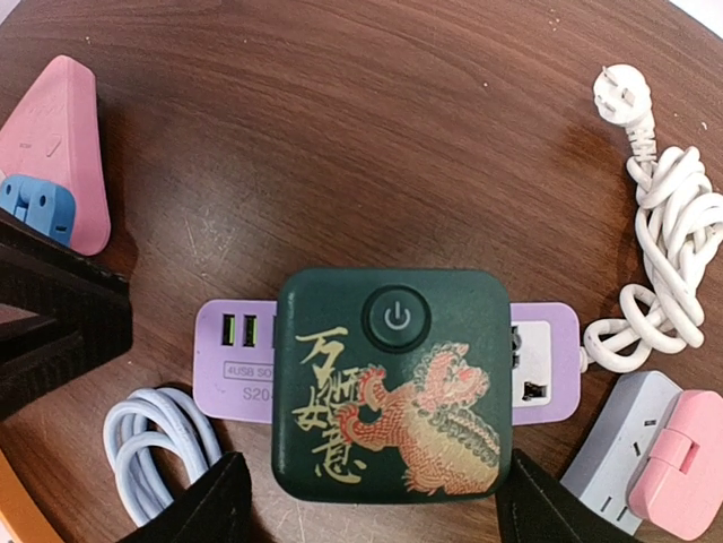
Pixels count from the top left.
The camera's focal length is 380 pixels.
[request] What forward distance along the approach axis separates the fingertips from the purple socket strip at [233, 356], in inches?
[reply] Approx. 2.1 in
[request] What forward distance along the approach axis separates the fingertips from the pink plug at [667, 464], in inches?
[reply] Approx. 0.4 in
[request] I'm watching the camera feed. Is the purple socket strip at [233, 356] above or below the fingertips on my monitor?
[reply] Above
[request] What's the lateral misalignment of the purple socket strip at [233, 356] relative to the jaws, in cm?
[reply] 5.5 cm to the left
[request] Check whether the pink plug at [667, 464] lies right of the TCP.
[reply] Yes
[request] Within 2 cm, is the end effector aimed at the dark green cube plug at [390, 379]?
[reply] No
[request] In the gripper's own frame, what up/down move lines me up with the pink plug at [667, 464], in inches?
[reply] 1.4 in down
